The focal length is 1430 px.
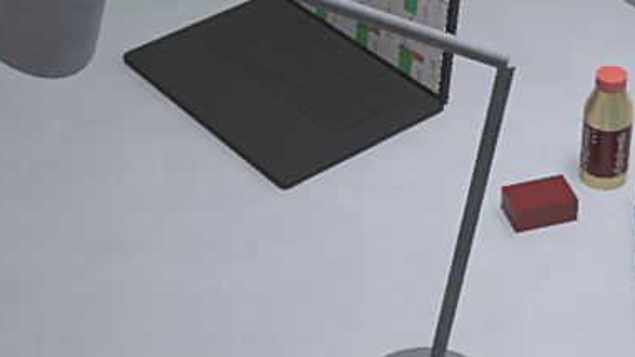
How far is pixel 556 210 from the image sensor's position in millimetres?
1363

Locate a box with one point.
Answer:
[539,203]

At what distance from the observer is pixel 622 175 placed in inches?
55.45

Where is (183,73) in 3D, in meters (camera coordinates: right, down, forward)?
(-0.150, -0.117, 1.600)

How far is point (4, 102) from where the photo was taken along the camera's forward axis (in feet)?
5.236

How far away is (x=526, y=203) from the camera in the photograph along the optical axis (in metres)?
1.361

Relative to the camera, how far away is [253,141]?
4.891ft

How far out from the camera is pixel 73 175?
148.3 cm

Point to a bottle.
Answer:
(607, 132)

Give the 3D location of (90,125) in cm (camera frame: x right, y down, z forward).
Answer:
(-24.6, -5.8, 155.1)

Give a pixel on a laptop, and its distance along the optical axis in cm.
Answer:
[311,60], 160.7 cm

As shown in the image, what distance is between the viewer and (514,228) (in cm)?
136.9

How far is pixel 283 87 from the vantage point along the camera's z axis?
1566 millimetres
